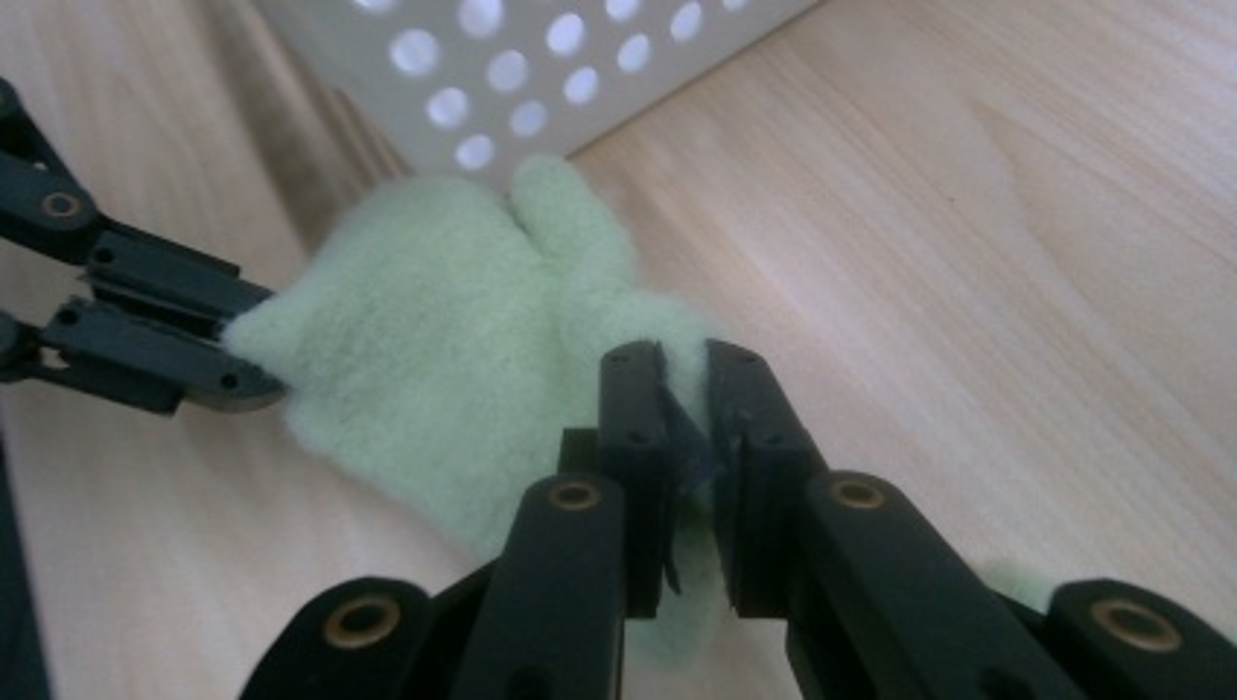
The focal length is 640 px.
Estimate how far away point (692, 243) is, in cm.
15.6
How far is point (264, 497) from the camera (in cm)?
15.3
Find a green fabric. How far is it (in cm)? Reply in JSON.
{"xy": [468, 351], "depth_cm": 11.9}
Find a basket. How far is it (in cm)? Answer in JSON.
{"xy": [541, 68], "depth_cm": 14.1}
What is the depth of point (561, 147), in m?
0.165
